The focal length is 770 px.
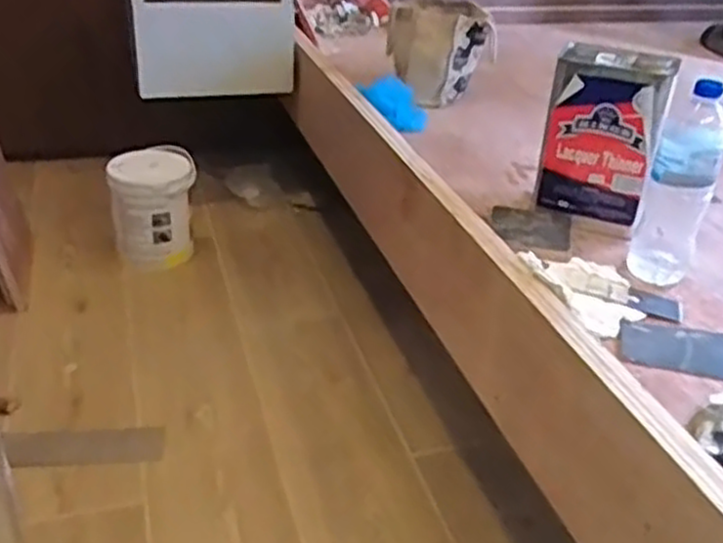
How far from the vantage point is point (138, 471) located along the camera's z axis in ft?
3.862

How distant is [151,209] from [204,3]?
1.770ft

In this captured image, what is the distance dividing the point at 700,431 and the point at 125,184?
1314mm

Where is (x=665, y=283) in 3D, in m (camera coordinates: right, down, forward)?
(0.398, 0.016, 1.009)

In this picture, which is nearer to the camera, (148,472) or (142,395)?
(148,472)

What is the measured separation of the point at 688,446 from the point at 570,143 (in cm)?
52.9

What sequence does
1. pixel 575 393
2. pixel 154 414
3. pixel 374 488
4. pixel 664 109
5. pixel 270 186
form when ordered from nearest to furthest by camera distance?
pixel 575 393, pixel 664 109, pixel 374 488, pixel 154 414, pixel 270 186

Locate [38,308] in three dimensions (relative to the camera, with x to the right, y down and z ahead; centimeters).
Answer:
(-68.0, 7.7, 162.5)

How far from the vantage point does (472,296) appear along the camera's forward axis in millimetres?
1004

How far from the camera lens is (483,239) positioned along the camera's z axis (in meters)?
0.991

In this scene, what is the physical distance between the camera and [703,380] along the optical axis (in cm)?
83.0

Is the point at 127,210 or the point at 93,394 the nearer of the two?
the point at 93,394

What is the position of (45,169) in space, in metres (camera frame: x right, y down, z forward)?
(-0.873, -0.282, 2.130)

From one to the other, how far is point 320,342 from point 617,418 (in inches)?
32.93

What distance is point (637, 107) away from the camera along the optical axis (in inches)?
40.20

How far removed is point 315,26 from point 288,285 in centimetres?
82.6

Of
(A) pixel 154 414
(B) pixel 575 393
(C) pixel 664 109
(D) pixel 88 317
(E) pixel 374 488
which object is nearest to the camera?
(B) pixel 575 393

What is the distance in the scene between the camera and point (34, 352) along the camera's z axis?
1.447m

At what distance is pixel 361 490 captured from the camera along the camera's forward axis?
1161 millimetres

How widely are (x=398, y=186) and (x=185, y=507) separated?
59.9 centimetres

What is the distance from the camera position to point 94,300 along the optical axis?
1.612m

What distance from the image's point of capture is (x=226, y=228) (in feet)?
6.168

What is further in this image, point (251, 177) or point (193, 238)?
point (251, 177)
